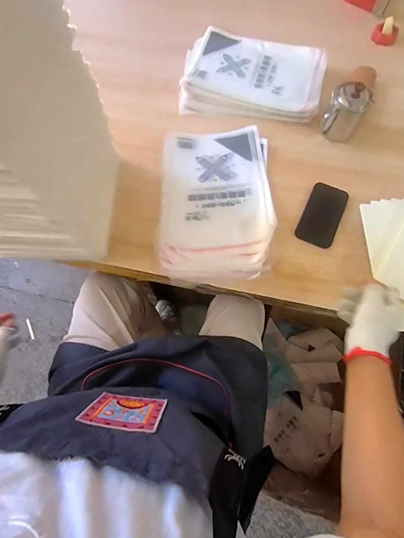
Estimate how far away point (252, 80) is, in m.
0.708
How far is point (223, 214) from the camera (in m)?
0.607
